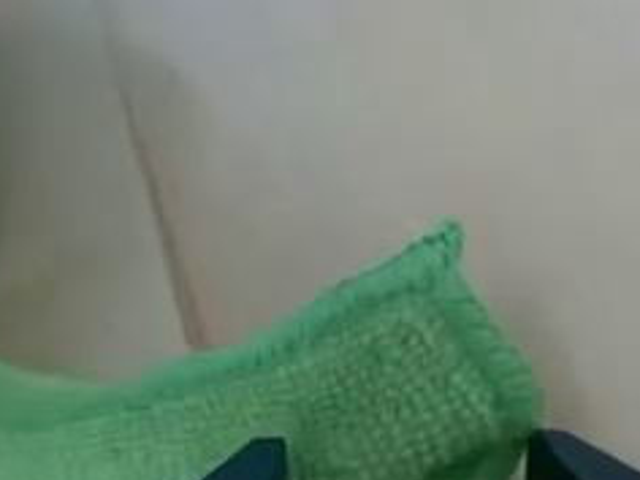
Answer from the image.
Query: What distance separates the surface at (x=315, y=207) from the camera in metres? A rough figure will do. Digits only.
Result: 0.14
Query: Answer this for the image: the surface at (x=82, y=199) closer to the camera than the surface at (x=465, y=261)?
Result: No
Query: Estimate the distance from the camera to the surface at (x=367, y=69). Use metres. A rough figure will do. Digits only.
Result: 0.16
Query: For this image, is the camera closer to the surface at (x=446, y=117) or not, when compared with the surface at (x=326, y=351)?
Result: No
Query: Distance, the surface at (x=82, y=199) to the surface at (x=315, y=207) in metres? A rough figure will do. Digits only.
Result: 0.05
